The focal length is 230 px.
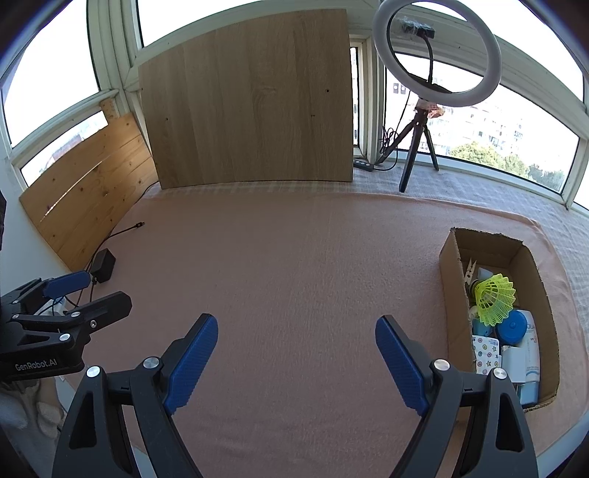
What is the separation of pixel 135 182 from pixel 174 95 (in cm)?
29.9

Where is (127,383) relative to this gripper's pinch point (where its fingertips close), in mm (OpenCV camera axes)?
(-62, 10, -74)

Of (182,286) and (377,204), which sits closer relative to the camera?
(182,286)

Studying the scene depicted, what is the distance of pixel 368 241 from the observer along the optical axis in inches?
13.94

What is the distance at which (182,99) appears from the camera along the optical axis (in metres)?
0.410

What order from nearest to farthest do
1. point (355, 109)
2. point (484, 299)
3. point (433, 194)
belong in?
point (484, 299)
point (433, 194)
point (355, 109)

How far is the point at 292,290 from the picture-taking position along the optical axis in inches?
12.23

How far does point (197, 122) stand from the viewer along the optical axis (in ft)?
1.464

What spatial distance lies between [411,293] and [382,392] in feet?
0.460

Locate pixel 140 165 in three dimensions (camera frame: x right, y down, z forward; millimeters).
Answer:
(-495, -286, 556)

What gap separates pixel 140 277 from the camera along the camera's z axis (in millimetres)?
359

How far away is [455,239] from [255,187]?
0.424m

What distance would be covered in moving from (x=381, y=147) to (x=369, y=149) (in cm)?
3.2

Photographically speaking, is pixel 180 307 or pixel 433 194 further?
pixel 433 194

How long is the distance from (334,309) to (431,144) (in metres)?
0.457

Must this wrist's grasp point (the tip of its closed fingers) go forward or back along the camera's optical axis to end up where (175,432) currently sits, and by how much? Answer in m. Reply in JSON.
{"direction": "back", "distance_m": 0.087}

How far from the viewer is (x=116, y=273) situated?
372mm

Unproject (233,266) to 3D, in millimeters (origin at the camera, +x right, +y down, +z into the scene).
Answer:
(-99, 17, 352)

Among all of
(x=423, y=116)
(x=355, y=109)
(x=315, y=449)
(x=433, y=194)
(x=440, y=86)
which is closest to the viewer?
(x=315, y=449)

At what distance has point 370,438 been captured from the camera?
171mm

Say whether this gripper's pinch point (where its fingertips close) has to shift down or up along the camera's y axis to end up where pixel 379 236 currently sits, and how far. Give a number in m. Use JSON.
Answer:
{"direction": "up", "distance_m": 0.069}

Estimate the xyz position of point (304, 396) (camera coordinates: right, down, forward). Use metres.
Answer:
(0.009, 0.154, 0.214)

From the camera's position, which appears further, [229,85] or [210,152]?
[210,152]

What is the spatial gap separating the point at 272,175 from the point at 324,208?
169mm

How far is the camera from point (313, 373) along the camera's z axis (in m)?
0.232

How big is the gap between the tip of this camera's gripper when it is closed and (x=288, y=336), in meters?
0.151

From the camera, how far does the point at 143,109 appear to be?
427 mm
